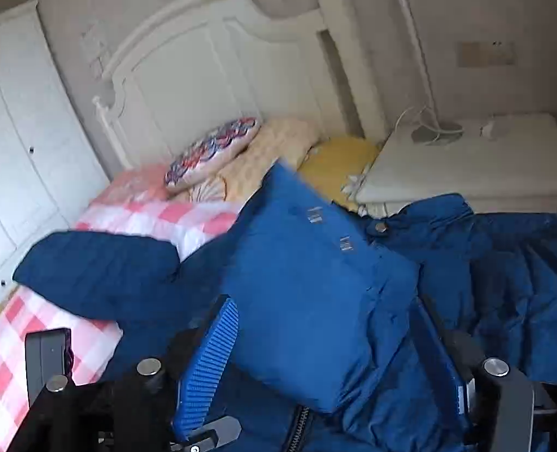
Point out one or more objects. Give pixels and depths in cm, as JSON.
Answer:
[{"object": "blue jacket", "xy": [513, 293], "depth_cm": 20.2}]

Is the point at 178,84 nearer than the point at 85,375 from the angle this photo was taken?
No

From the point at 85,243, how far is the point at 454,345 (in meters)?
0.622

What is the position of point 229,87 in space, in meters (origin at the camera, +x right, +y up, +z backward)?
(-0.192, 0.504, -1.155)

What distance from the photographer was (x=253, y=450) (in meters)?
0.202

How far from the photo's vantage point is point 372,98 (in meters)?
0.918

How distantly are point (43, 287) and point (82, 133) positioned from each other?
72.86 inches

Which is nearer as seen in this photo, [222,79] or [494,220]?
[494,220]

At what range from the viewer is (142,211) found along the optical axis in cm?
59.9

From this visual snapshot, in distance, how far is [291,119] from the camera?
3.537 ft

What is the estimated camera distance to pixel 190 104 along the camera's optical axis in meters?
1.294

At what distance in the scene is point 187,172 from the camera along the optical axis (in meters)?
0.961

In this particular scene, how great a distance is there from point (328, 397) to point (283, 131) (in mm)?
934

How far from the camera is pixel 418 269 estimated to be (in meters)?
0.264

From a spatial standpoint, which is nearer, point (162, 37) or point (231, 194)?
point (231, 194)

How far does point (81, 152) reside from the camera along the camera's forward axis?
1936 mm

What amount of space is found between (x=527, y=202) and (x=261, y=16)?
3.033 ft

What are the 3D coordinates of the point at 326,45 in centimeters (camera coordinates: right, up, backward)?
(13.2, 54.5, -89.9)
